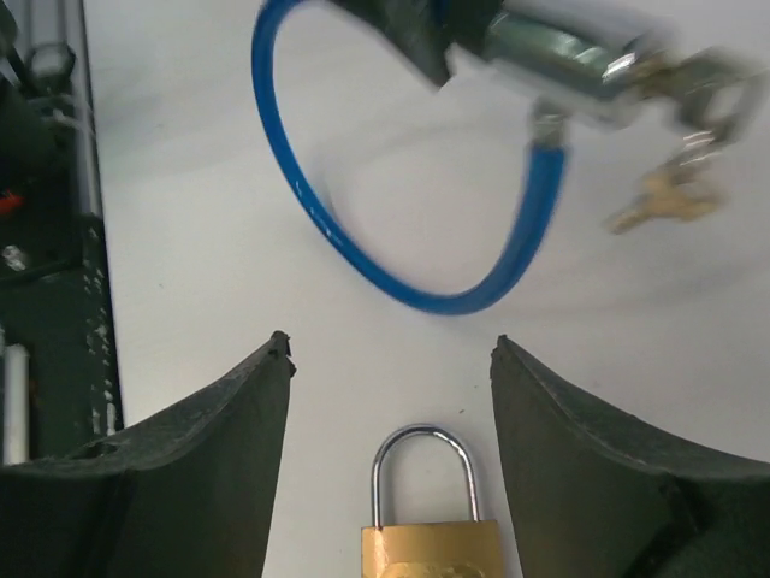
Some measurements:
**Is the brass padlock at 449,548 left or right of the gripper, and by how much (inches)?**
From here, 1.0 inches to the right.

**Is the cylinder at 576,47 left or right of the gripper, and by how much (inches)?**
From here, 1.7 inches to the right.

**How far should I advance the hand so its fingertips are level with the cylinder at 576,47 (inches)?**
1.6 inches along the approach axis.

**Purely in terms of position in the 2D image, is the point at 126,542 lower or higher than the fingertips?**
In the 2D image, the point at 126,542 appears lower than the fingertips.

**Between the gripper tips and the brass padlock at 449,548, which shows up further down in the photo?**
In the photo, the brass padlock at 449,548 appears further down.

